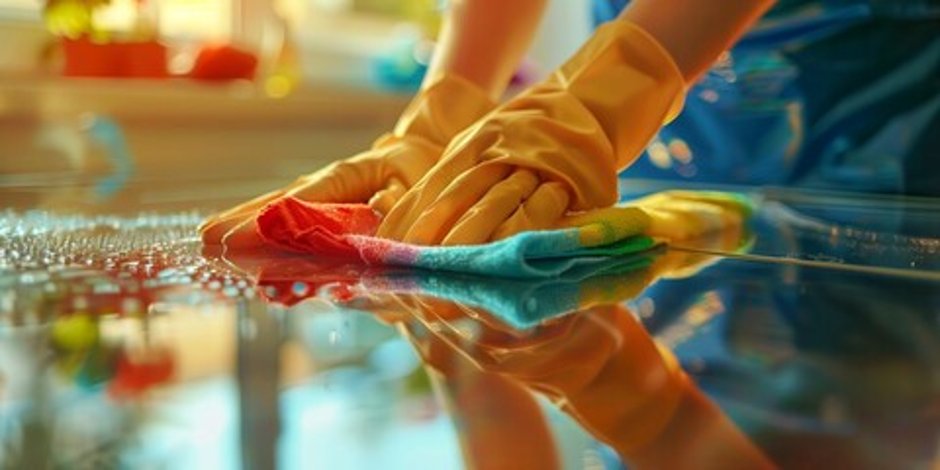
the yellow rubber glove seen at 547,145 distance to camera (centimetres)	111
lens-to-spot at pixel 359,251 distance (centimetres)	106
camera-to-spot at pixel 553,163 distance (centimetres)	110
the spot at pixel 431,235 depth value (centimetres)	106
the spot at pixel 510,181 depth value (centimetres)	108
